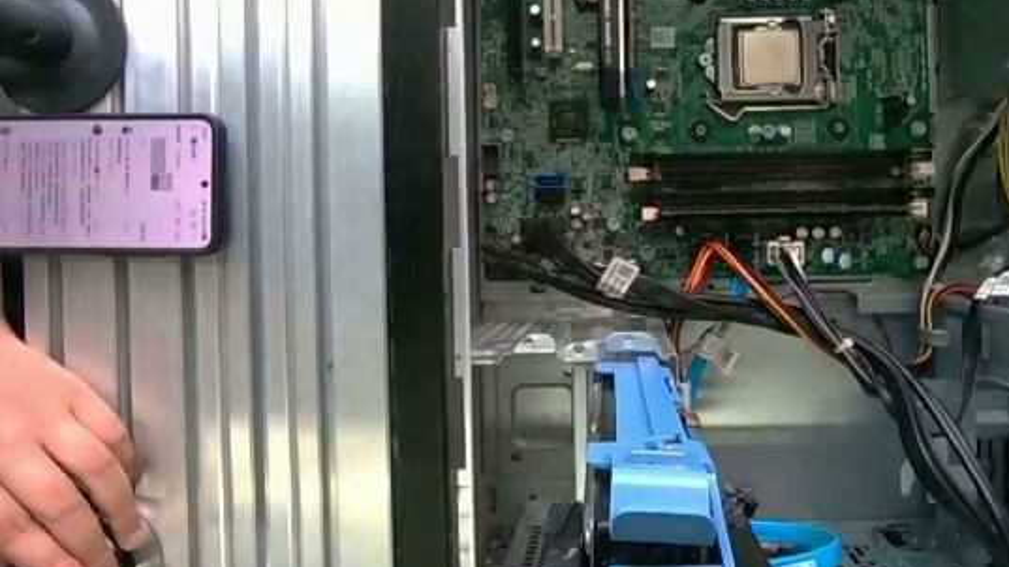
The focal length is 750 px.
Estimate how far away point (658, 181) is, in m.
0.39
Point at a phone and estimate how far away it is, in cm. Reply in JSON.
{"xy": [94, 184], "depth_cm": 41.5}
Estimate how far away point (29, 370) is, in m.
0.41
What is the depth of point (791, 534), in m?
0.26
